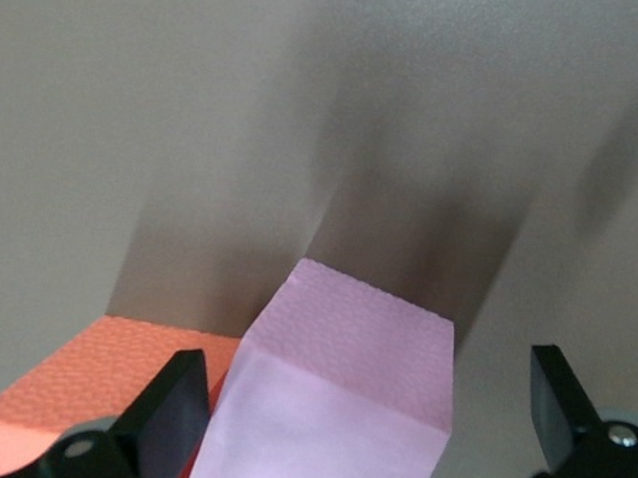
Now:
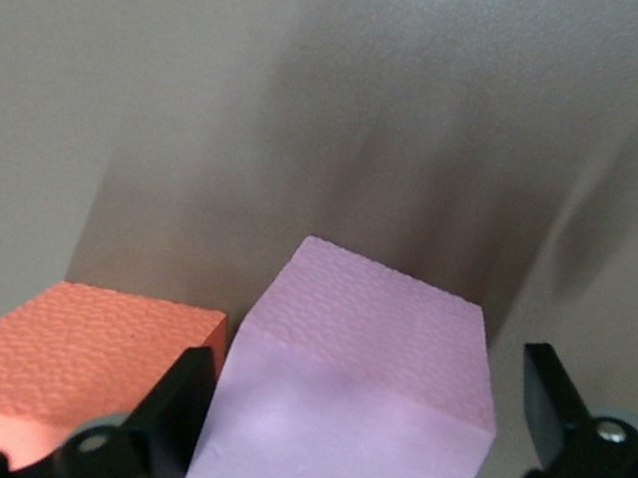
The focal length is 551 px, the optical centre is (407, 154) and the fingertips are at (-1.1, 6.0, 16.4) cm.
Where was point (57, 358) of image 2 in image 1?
[106, 386]
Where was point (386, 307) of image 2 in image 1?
[366, 323]
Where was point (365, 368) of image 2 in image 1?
[344, 378]
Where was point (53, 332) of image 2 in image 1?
[100, 363]
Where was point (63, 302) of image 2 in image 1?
[106, 335]
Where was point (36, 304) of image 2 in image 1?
[83, 337]
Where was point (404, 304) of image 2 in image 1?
[383, 320]
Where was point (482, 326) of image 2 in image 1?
[452, 340]
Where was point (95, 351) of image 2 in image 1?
[137, 379]
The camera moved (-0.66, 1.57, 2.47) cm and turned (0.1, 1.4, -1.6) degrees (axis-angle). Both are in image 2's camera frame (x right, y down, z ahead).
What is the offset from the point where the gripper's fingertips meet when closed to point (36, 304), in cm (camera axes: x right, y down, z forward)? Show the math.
In image 1: (83, 337)
Lens distortion: small
Corrected for the turn = (83, 337) rotated by (-0.1, -1.4, 1.6) degrees = (59, 331)
Shift in y = 331 − 304 = 27 px
Pixels from centre = 331 − 154 = 177 px
Depth = (focal length × move down − pixels from centre × move ahead) / shift = (551 × 1.57 − 177 × 2.47) / 27 = (865.07 − 437.19) / 27 = 427.88 / 27 = 15.8 cm
Right of the camera ≈ -10.8 cm
Down from the camera ≈ 4.4 cm
Offset = (right, down, depth) − fingertips = (-10.8, 4.4, 15.8) − (-1.1, 6.0, 16.4) = (-9.7, -1.6, -0.6) cm
Between the fingers? no
